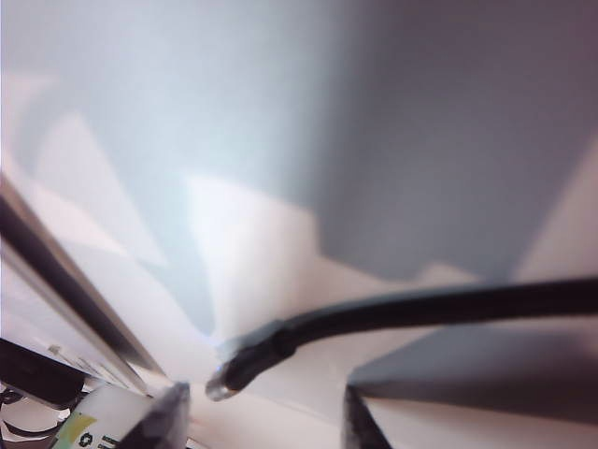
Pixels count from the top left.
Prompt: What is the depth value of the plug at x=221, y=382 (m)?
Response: 0.099 metres from the camera.

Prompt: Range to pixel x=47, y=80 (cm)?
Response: 5.1 centimetres, roughly.

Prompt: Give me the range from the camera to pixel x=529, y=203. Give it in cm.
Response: 4.1 centimetres, roughly.

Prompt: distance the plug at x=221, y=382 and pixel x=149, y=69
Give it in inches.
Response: Approximately 3.0 inches.

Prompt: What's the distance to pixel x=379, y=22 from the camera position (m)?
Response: Somewhere near 0.032 metres.

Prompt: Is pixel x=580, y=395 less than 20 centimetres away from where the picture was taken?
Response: yes

